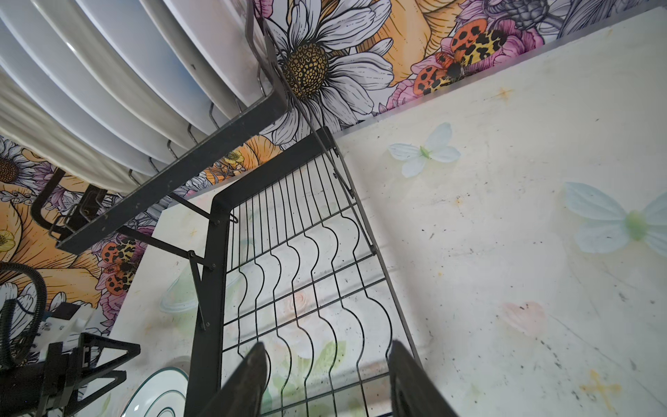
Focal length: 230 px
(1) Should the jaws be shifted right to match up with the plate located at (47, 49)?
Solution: no
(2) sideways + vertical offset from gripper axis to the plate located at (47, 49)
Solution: left 157 millimetres and up 110 millimetres
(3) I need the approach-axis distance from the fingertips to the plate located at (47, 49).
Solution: 101 millimetres
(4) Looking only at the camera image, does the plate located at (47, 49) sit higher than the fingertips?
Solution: yes
